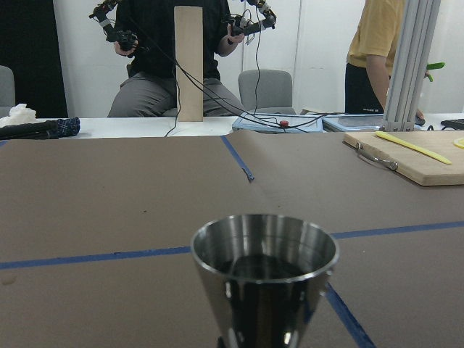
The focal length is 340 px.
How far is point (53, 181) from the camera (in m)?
0.451
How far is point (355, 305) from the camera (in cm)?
25.0
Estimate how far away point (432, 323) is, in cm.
23.6
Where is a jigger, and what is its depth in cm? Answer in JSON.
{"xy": [264, 266], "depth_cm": 14.0}
